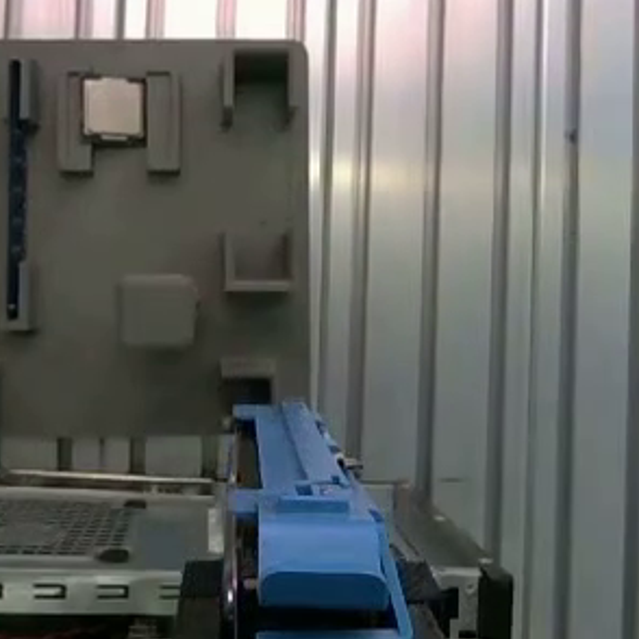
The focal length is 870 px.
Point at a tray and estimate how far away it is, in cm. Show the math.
Pixel: (122, 240)
Edge pixels: (114, 42), (114, 470)
Span in the image = 470 − 42 = 428 px
Actual span ≈ 23.5 cm
Depth = focal length × actual span / span in the image = 870 × 23.5 / 428 = 47.8 cm
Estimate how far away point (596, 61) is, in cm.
49.5
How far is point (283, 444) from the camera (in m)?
0.195
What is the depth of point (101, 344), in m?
0.469
